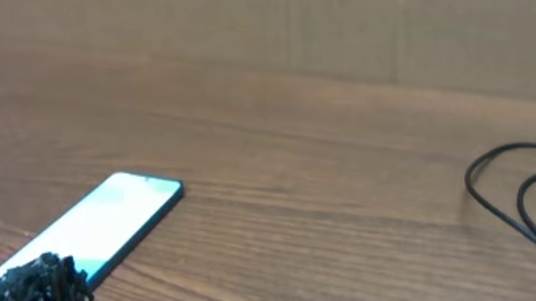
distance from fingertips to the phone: 0.359 m
